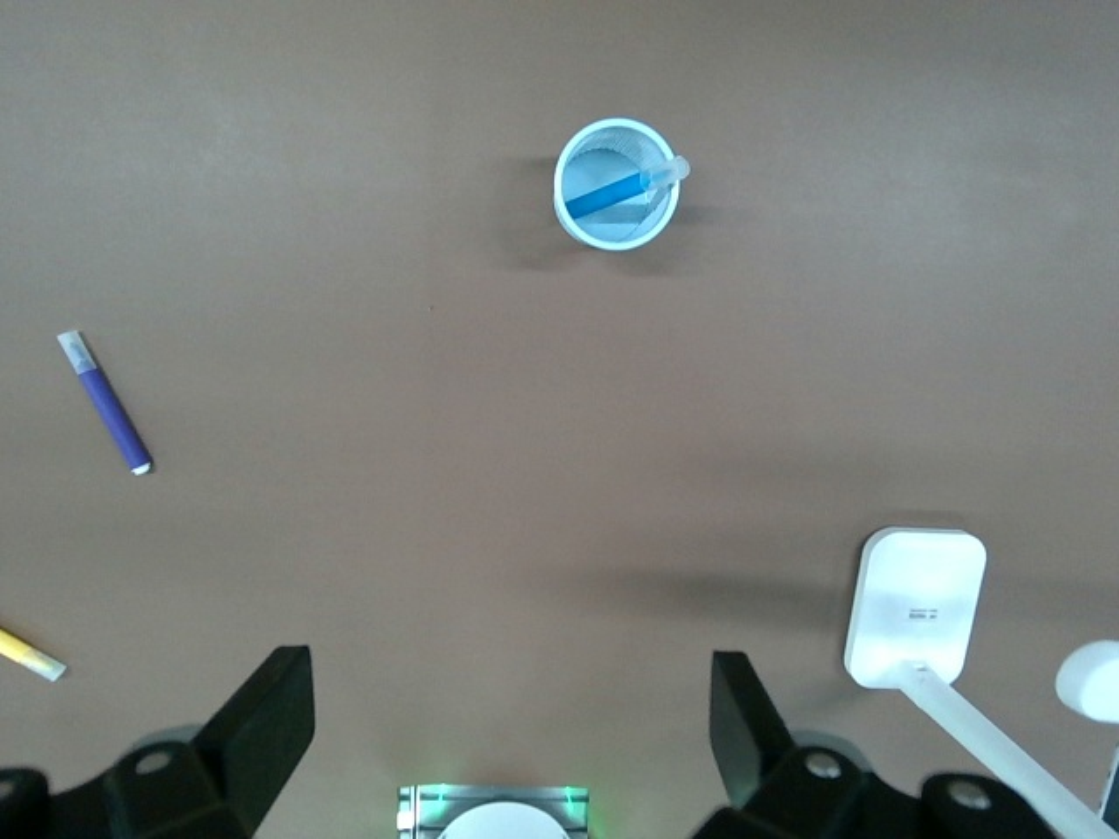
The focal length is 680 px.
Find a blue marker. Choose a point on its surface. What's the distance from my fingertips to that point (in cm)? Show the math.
Where the fingertips would meet: at (519, 668), depth ≈ 16.4 cm
Blue marker: at (91, 376), depth ≈ 56.9 cm
Ahead = object depth − fingertip depth = 56.9 − 16.4 = 40.5 cm
Right of the fingertips ≈ -39.0 cm
Down from the fingertips ≈ -9.9 cm
Total distance = √(ahead² + right² + down²) = √(40.5² + (-39.0)² + (-9.9)²) = 57.1 cm
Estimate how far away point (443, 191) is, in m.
0.561
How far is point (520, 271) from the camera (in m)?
0.580
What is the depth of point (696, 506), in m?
0.638
